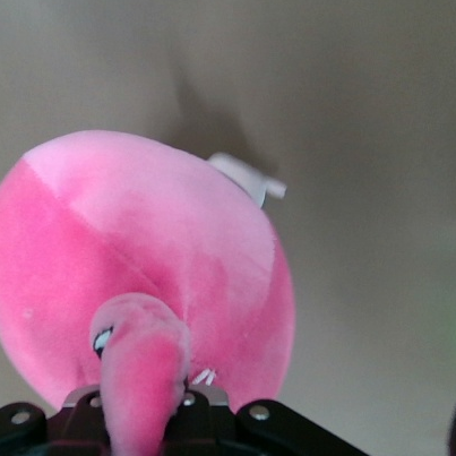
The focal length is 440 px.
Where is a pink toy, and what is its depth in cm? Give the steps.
Pixel: (122, 249)
Edge pixels: (12, 362), (256, 207)
Span in pixels = √((256 − 12)² + (362 − 207)²) = 289 px
Physical span ≈ 11.1 cm
Distance = focal length × physical span / span in pixels = 440 × 11.1 / 289 = 16.9 cm
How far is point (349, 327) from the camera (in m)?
0.703
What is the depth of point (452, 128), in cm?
60.0
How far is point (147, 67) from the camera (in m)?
0.516
